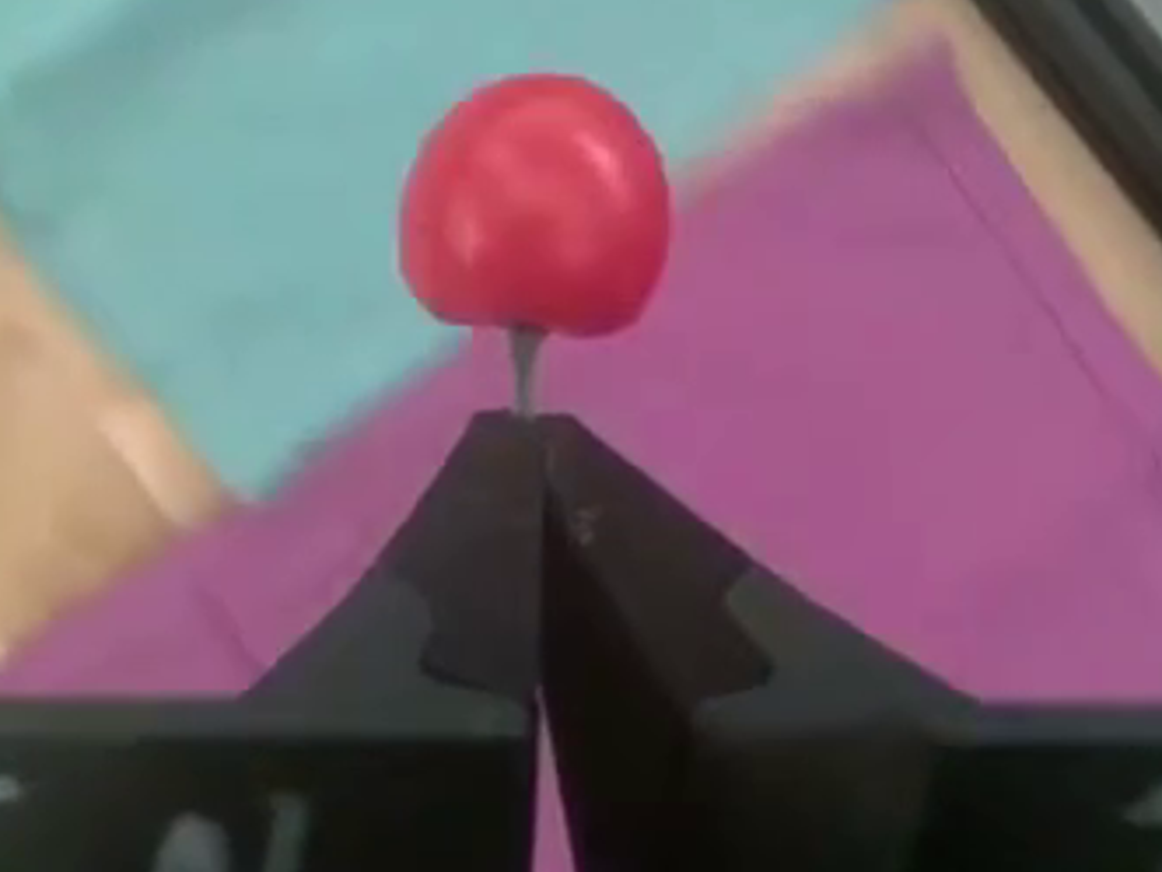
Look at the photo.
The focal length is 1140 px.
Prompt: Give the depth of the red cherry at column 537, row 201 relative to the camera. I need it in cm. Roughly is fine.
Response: 10cm

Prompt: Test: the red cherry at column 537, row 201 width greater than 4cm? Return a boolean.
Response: false

